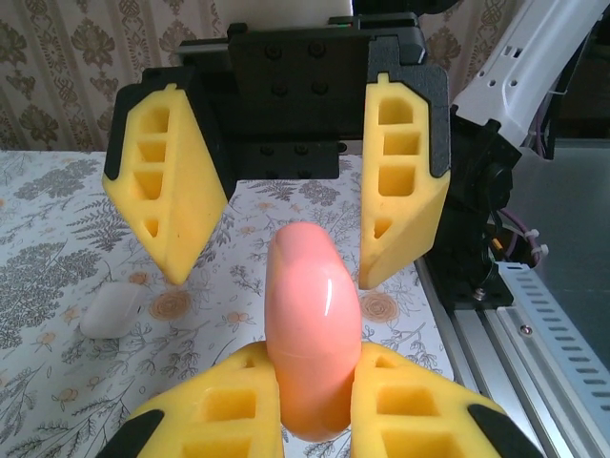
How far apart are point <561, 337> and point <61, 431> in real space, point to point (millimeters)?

~419 mm

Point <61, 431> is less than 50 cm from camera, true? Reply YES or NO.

YES

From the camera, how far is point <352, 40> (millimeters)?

~128 mm

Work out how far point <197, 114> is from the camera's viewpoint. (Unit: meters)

~0.139 m

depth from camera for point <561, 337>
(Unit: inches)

~13.3 in

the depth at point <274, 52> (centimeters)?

~13.3 cm

